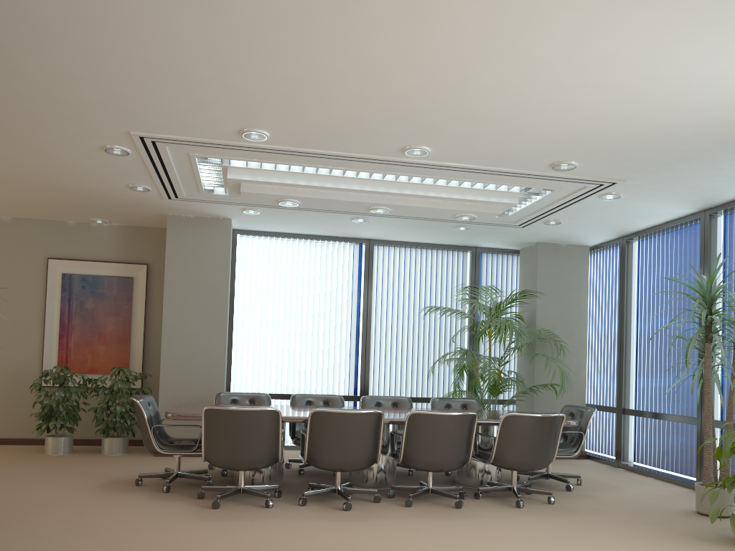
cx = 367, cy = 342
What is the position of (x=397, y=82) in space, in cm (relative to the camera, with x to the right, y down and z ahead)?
(19, -166, 403)

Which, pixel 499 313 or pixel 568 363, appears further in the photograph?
pixel 568 363

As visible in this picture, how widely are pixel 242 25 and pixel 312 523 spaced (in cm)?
344

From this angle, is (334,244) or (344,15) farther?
(334,244)

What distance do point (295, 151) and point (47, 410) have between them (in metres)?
4.53

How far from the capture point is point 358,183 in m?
6.19

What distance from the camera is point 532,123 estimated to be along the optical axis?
4622mm

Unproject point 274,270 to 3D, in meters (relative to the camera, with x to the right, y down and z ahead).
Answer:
(-1.32, -1.02, 8.96)

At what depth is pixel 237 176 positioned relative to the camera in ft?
19.6

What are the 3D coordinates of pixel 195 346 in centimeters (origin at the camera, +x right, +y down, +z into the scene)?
(-217, 4, 799)

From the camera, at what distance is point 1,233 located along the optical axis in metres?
8.46

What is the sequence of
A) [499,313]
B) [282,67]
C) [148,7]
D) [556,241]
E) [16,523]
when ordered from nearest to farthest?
[148,7] → [282,67] → [16,523] → [499,313] → [556,241]

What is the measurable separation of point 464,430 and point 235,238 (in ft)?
15.6

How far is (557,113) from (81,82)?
3.24 m

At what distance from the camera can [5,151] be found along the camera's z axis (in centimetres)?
571

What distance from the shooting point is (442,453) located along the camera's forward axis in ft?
18.1

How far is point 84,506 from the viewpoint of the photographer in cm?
514

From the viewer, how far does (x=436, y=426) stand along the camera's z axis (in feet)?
17.8

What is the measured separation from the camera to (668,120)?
448cm

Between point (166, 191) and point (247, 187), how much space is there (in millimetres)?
1286

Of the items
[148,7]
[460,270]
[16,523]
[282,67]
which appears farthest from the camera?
[460,270]

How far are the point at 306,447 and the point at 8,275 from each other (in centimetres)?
554

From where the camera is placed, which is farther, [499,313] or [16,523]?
[499,313]
